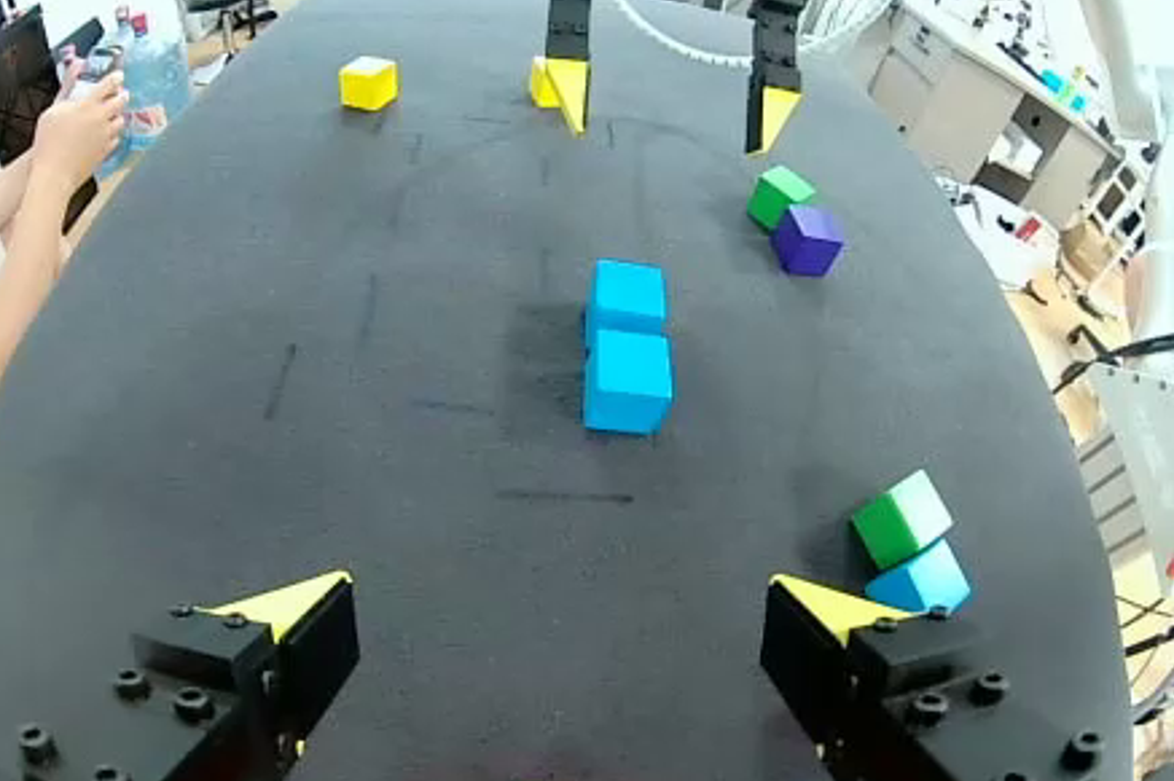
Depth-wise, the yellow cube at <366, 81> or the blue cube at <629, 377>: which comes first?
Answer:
The blue cube is closest.
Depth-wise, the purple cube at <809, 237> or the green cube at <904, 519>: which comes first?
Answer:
The green cube is closest.
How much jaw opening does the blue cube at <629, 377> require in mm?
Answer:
Probably around 34 millimeters.
